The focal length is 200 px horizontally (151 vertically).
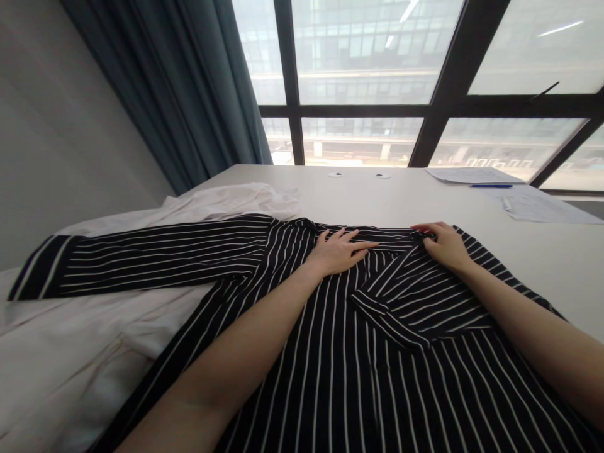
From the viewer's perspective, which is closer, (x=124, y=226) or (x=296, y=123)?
(x=124, y=226)

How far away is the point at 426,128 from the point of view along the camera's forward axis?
3.493 ft

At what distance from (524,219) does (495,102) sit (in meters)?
1.059

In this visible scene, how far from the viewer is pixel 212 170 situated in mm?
1283

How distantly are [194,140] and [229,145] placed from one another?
0.177 m

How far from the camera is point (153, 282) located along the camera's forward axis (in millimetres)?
285

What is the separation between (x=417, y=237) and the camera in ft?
1.311

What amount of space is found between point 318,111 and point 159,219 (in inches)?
47.31

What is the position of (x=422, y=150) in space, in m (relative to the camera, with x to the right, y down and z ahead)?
(0.746, -0.620, 1.132)

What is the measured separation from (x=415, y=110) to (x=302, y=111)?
0.643m

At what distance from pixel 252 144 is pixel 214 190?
824mm

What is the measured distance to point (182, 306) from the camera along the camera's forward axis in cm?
27.9

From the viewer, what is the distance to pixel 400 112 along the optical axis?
107.4 centimetres

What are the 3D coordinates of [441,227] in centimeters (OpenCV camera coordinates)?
(26.8, 0.3, 34.8)

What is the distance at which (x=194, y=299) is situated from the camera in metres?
0.289

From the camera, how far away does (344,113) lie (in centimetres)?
118.0

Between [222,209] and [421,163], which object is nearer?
[222,209]

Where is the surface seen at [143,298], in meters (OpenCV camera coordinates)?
(-0.197, 0.121, 0.273)

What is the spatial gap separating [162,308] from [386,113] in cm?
146.7

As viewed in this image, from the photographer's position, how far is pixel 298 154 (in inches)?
52.22
